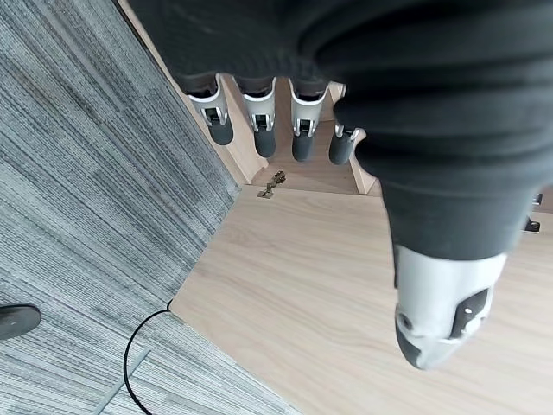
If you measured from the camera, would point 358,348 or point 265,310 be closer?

point 358,348

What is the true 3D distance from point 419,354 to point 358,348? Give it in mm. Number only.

381

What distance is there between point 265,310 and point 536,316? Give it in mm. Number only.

408

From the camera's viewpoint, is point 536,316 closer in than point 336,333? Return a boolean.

true

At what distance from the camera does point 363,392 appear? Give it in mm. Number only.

387

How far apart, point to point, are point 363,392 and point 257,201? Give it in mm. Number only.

495

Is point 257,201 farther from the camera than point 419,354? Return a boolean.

true

